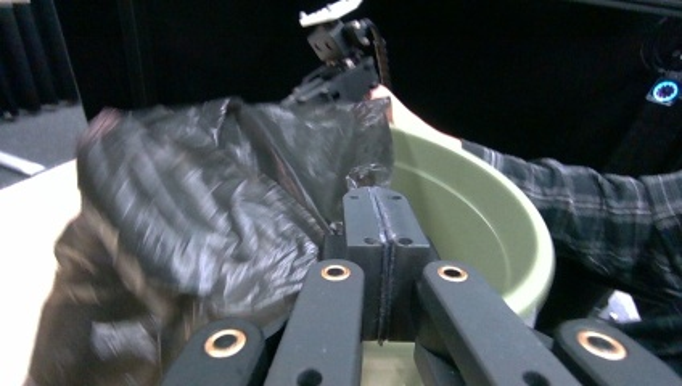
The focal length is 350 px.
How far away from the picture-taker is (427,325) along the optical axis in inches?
2.93

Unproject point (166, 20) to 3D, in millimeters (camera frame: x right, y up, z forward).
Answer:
(-739, 733, 1466)

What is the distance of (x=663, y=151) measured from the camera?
1.14 metres

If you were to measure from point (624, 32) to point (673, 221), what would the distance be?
963 millimetres

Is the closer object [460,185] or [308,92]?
[460,185]

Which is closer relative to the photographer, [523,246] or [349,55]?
[523,246]

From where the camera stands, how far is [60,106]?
7.386 feet

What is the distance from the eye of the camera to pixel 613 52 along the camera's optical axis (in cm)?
111.8

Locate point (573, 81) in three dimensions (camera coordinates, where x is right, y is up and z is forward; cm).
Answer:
(79.2, 38.2, 118.0)

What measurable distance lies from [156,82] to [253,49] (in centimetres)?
52.9

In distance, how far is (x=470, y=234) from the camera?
260mm

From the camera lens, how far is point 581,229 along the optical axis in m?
0.48

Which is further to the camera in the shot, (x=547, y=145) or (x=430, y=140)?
(x=547, y=145)

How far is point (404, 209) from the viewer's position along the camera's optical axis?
4.09 inches

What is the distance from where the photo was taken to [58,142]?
1914 mm

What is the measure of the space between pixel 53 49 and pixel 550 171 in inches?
108.62

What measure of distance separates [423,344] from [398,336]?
0.036ft

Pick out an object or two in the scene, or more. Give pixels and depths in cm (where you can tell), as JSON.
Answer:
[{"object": "bag", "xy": [200, 200]}, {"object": "bin", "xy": [484, 217], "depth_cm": 25.1}]
